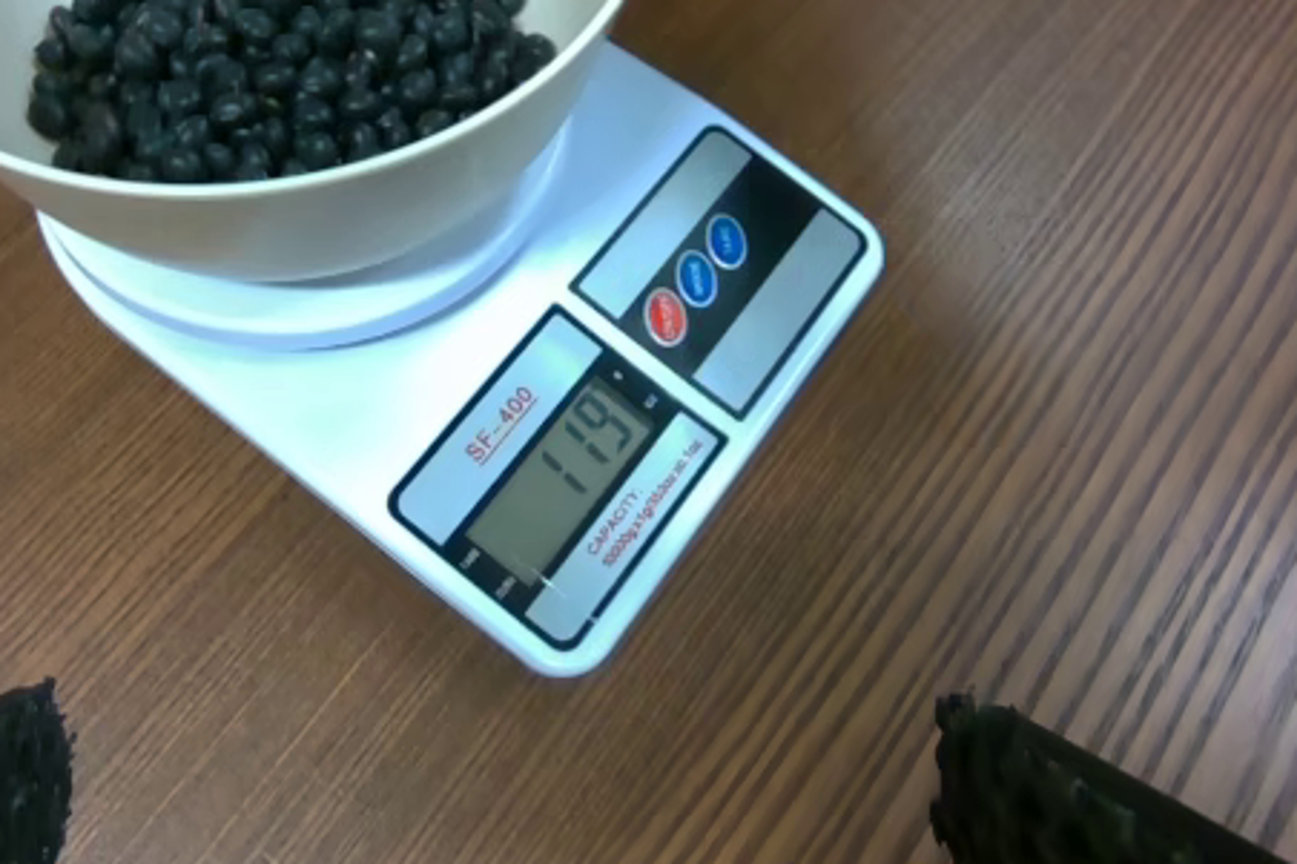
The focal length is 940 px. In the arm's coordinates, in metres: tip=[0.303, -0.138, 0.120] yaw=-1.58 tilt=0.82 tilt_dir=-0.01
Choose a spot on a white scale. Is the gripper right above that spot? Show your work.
White scale: at (523, 388)
Where the gripper would land: (518, 761)
Error right in the image ≈ 0.001 m
Error up in the image ≈ 0.087 m
Image right, in the arm's axes = (cos(yaw), sin(yaw)) = (cos(-1.58), sin(-1.58)) = (-0.009, -1.000)
Image up, in the arm's axes = (-sin(yaw), cos(yaw)) = (1.000, -0.009)
Move = error right * image right + error up * image up = 0.001 * (-0.009, -1.000) + 0.087 * (1.000, -0.009) = (0.087, -0.002) m
Goal = tip + move = (0.303, -0.138) + (0.087, -0.002) = (0.390, -0.140) m
Length of the move = sqrt(0.087^2 + (-0.002)^2) = 0.087 m
Lined up (within 0.02 m)? 0.087 >= 0.02, so no
